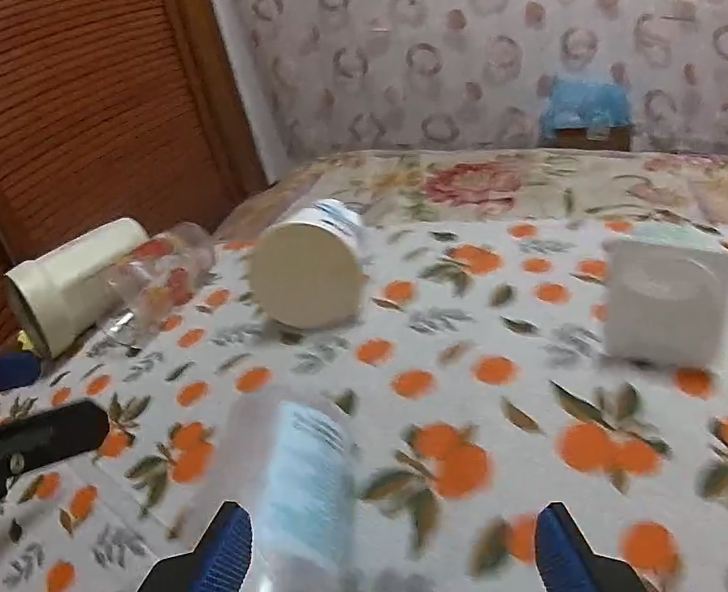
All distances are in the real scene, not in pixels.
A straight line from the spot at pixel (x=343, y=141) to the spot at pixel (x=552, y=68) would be 1001 mm long.
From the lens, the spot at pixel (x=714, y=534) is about 135 mm away.
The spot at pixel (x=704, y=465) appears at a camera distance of 161 mm.
